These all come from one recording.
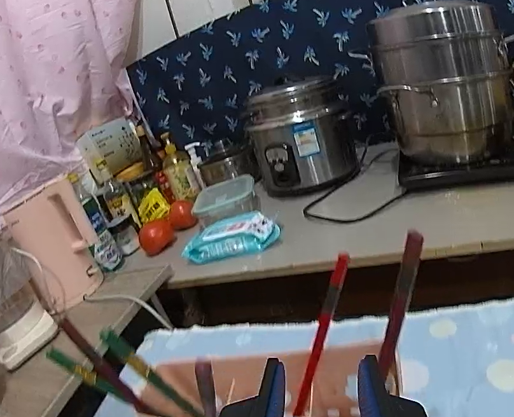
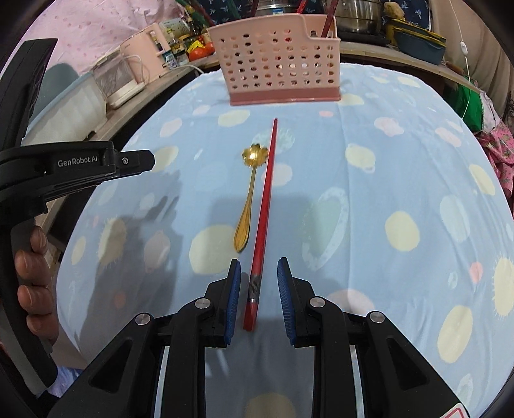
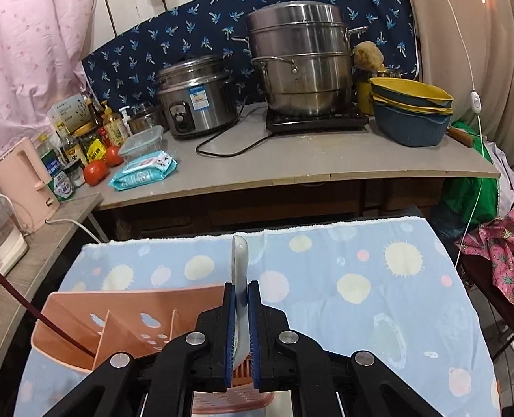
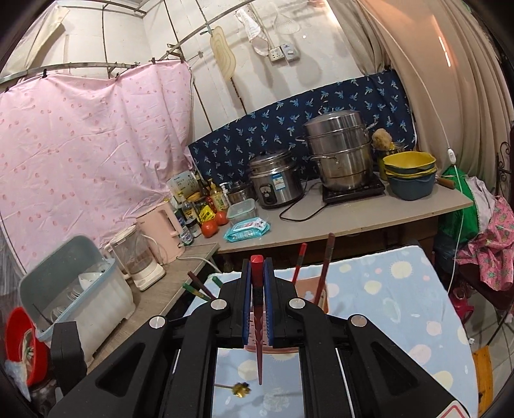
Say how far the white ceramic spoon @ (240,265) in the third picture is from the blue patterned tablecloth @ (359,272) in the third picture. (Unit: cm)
Around 24.5 centimetres.
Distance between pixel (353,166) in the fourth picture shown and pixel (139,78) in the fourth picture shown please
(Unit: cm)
Around 130.8 centimetres.
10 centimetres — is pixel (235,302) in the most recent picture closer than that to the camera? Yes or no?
Yes.
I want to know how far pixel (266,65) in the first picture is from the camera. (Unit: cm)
Around 112.0 centimetres.
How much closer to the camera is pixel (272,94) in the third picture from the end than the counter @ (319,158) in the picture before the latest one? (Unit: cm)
24.8 centimetres.
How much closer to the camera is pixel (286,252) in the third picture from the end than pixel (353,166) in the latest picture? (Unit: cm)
57.8 centimetres.
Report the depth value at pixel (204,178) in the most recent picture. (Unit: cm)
Around 139.7 centimetres.
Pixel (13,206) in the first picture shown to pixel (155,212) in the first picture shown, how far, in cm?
Around 44.7 centimetres.
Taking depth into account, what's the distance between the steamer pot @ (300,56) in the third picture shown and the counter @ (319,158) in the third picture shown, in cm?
Around 26.7 centimetres.
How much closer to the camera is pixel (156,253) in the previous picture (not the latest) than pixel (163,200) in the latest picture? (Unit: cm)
70.5 centimetres.
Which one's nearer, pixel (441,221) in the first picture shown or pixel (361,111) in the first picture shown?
Pixel (441,221) in the first picture shown.
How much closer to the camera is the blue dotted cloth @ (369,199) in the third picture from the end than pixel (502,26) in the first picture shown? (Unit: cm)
67.5 centimetres.
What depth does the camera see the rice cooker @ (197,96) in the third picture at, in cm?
Around 67.1 centimetres.
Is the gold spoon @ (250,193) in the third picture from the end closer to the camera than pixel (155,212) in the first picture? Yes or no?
Yes.
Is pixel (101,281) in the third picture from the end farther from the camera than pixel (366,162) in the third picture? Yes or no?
No.
